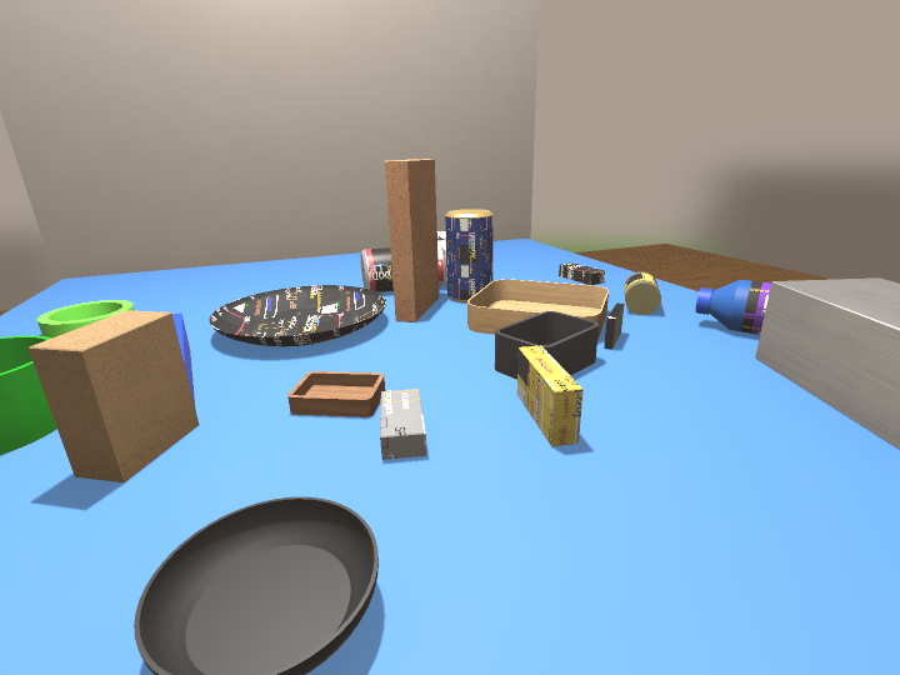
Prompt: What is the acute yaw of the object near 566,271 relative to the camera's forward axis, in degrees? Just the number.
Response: 29

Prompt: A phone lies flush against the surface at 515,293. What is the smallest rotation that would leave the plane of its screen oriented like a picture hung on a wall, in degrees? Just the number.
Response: 0

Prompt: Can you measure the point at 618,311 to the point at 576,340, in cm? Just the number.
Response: 10

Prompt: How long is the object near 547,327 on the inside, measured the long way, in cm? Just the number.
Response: 8

